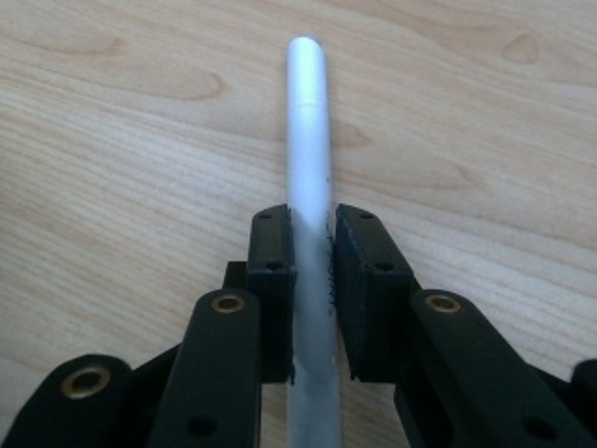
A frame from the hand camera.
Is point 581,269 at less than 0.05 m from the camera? no
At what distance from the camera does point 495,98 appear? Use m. 0.138 m
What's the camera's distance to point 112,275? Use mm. 109 mm
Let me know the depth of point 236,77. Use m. 0.136 m
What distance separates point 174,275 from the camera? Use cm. 11.0 cm
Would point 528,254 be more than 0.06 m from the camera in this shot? yes
